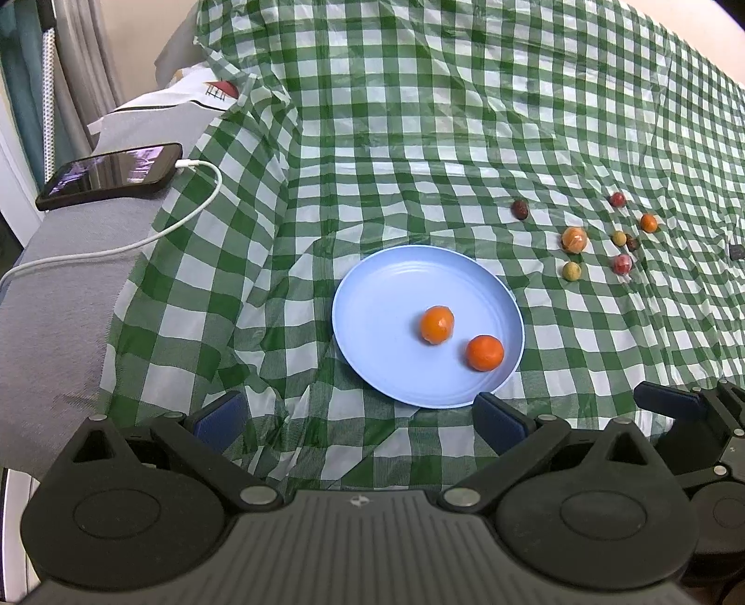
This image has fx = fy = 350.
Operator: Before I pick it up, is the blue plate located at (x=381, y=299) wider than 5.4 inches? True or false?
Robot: True.
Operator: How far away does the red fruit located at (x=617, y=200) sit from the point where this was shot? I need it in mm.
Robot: 513 millimetres.
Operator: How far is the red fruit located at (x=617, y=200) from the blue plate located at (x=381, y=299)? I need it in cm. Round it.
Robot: 53 centimetres.
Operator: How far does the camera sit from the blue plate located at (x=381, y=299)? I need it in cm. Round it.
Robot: 37 centimetres.
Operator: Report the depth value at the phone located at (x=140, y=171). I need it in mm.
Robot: 253 millimetres.
